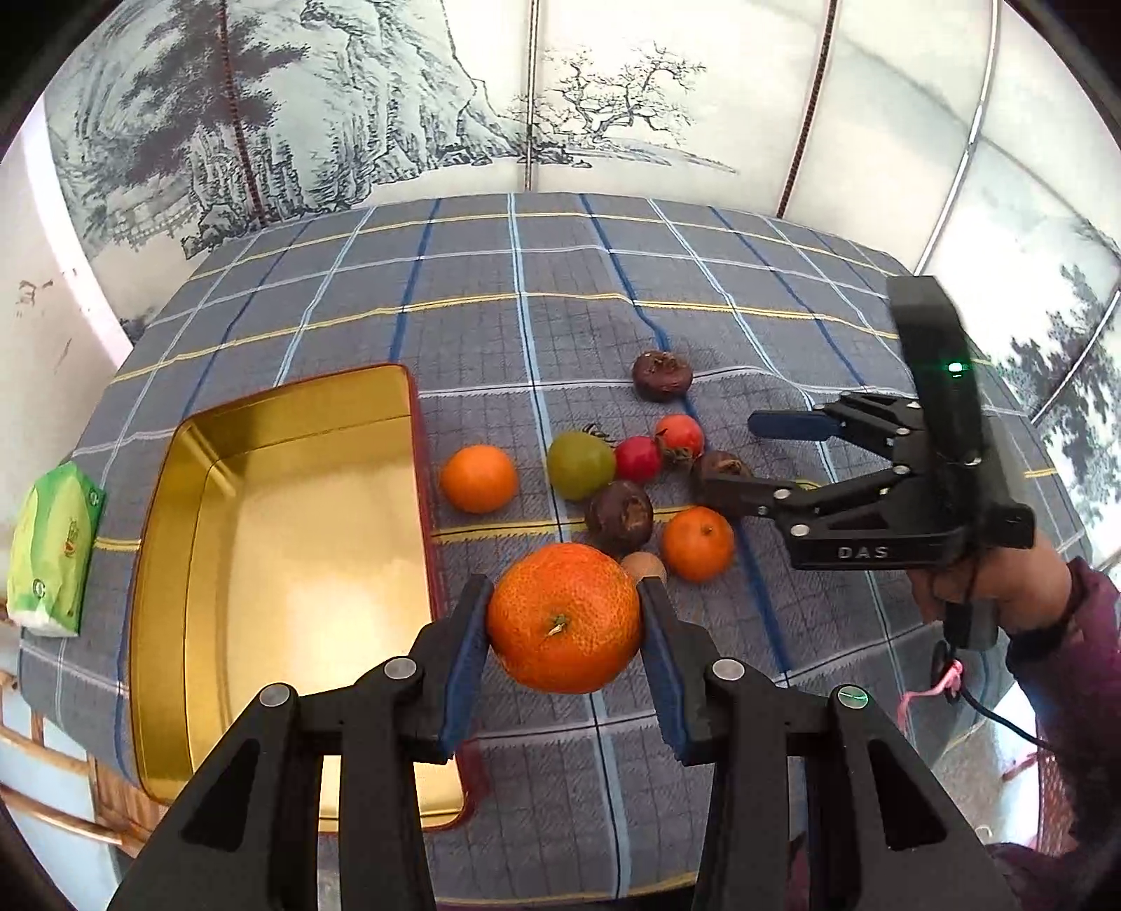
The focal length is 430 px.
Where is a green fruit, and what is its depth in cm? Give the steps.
Position in the image: (581, 463)
Endpoints: (547, 465), (615, 465)
Size in pixels = 615 - 547 = 68 px
Real size ≈ 3.6 cm
Distance from the camera = focal length · real size / size in pixels = 430 · 3.6 / 68 = 22.8 cm
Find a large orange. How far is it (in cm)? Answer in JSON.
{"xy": [562, 618], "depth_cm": 9.6}
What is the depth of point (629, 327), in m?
0.325
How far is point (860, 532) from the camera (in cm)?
14.0
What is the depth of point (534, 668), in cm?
9.5
